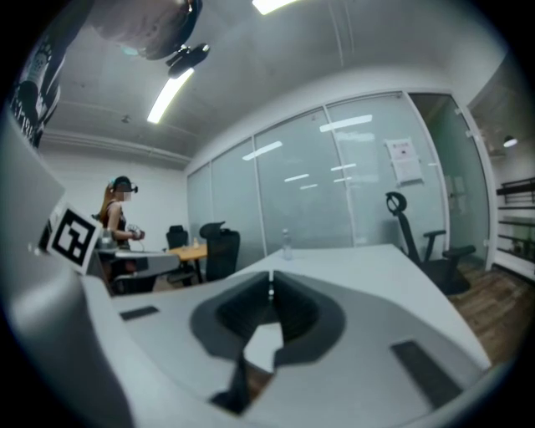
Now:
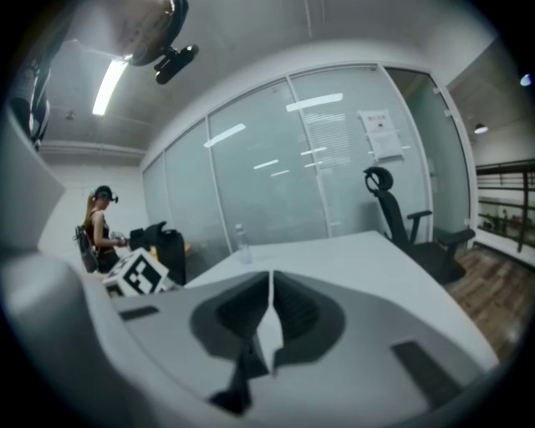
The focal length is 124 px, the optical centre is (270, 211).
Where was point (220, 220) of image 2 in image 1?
[259, 225]
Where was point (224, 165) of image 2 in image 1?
[267, 180]
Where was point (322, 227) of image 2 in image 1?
[348, 240]
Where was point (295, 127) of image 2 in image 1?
[330, 152]
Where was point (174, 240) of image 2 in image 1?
[229, 238]
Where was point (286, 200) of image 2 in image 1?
[319, 213]
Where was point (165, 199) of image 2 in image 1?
[208, 202]
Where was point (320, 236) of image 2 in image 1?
[346, 247]
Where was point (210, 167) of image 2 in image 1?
[254, 180]
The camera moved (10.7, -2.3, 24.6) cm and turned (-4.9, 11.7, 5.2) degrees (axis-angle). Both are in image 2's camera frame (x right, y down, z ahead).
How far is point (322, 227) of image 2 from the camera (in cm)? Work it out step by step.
In image 1: (348, 240)
Lens distortion: too large to triangulate
Depth ≈ 105.8 cm
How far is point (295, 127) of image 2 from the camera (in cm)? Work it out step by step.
In image 1: (330, 152)
Lens distortion: too large to triangulate
Depth ≈ 101.0 cm
